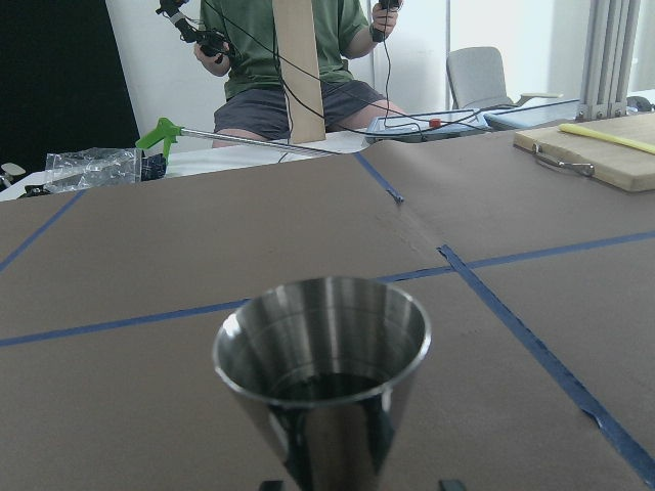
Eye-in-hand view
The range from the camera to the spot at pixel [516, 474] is 20.0 centimetres.
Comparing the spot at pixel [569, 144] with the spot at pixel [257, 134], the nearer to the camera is the spot at pixel [569, 144].
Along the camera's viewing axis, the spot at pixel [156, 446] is 23.6 centimetres out.
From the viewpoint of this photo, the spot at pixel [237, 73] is 167.1 centimetres away.
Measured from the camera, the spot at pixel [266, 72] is 160.0 centimetres away.
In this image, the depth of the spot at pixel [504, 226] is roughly 42.8 centimetres.
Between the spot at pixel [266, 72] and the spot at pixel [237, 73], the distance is 13.2 centimetres.
